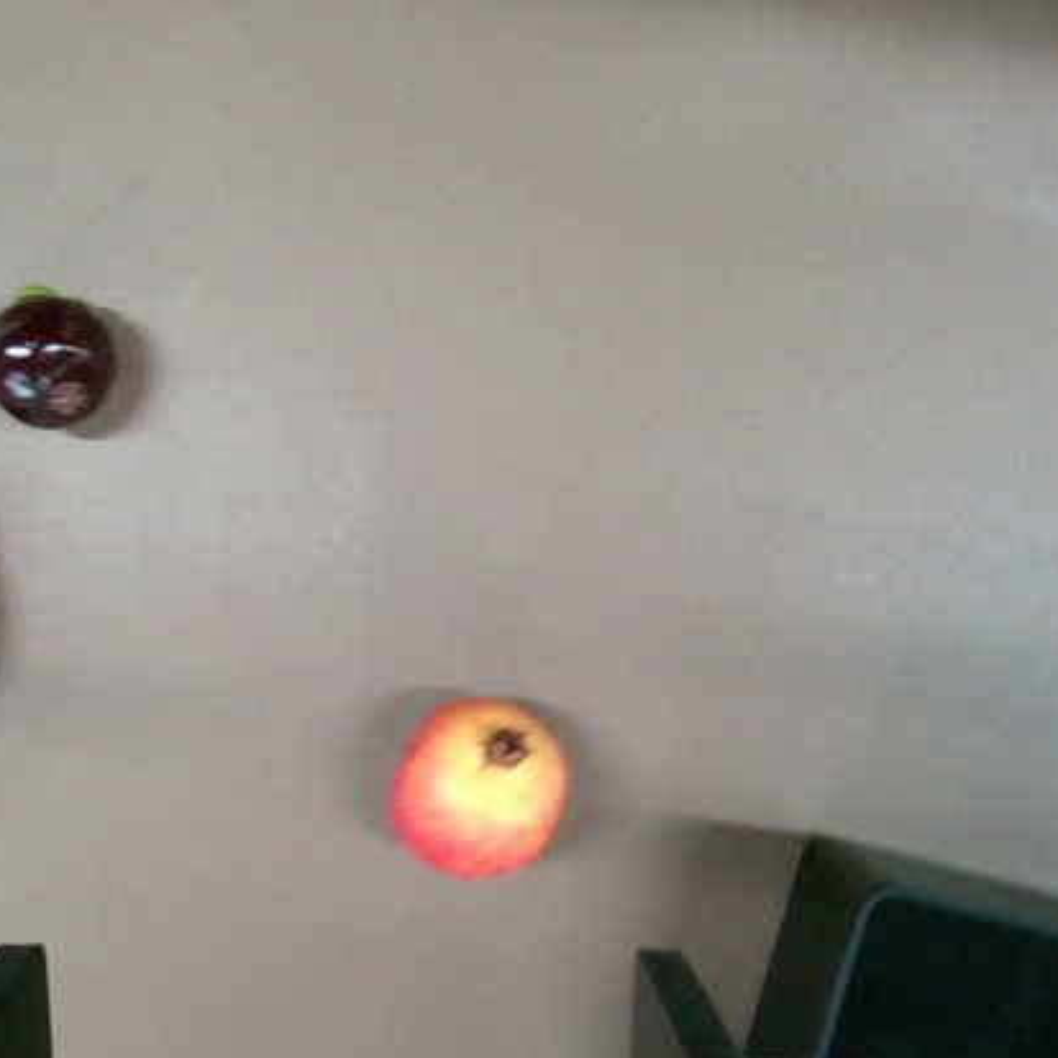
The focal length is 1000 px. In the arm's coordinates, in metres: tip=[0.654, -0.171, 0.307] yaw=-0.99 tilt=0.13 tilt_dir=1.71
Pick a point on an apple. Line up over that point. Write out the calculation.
Apple: at (482, 780)
Where the gripper would land: (450, 756)
Gap right in the image ≈ 0.013 m
Gap up in the image ≈ -0.009 m
Image right, in the arm's axes = (cos(yaw), sin(yaw)) = (cos(-0.99), sin(-0.99)) = (0.549, -0.836)
Image up, in the arm's axes = (-sin(yaw), cos(yaw)) = (0.836, 0.549)
Move = gap right × image right + gap up × image up = 0.013 × (0.549, -0.836) + (-0.009) × (0.836, 0.549) = (0.000, -0.016) m
New position = tip + move = (0.654, -0.171) + (0.000, -0.016) = (0.654, -0.187) m
Length of the move = √(0.000² + (-0.016)²) = 0.016 m
Lined up before the move (within 0.02 m)? 0.016 < 0.02, so yes
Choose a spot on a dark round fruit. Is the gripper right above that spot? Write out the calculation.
Dark round fruit: at (44, 352)
Where the gripper would land: (450, 756)
Gap right in the image ≈ -0.180 m
Gap up in the image ≈ 0.178 m
Image right, in the arm's axes = (cos(yaw), sin(yaw)) = (cos(-0.99), sin(-0.99)) = (0.549, -0.836)
Image up, in the arm's axes = (-sin(yaw), cos(yaw)) = (0.836, 0.549)
Move = gap right × image right + gap up × image up = -0.180 × (0.549, -0.836) + 0.178 × (0.836, 0.549) = (0.050, 0.248) m
New position = tip + move = (0.654, -0.171) + (0.050, 0.248) = (0.704, 0.077) m
Length of the move = √(0.050² + 0.248²) = 0.253 m
Lined up (within 0.02 m)? 0.253 ≥ 0.02, so no
